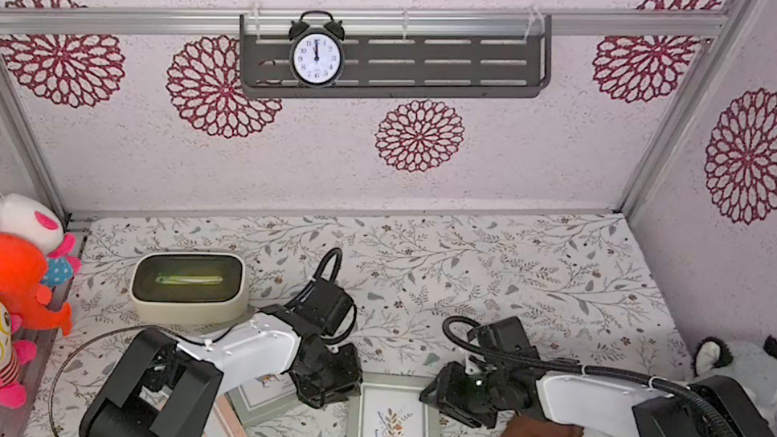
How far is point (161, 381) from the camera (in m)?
0.582
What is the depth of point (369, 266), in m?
1.156
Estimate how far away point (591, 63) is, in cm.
103.1
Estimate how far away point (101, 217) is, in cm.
123.9
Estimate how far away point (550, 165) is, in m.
1.207
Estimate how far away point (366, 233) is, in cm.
121.2
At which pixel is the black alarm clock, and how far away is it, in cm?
(316, 54), 91.3 cm
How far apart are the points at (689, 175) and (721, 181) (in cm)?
8.0
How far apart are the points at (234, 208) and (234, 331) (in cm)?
64.3
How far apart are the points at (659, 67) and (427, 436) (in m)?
0.748
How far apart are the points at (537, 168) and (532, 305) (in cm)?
29.9
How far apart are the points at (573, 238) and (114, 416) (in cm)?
98.8
